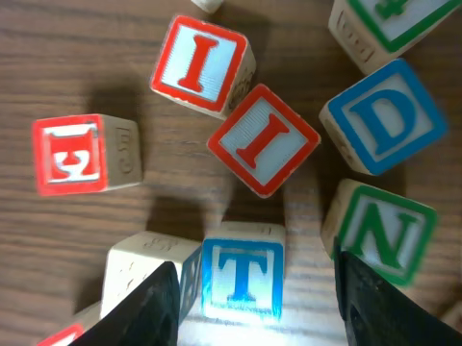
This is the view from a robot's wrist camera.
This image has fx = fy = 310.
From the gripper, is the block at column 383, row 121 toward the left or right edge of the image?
Right.
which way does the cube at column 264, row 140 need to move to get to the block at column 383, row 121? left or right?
Right.
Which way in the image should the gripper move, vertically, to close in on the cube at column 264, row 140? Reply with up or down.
Up.
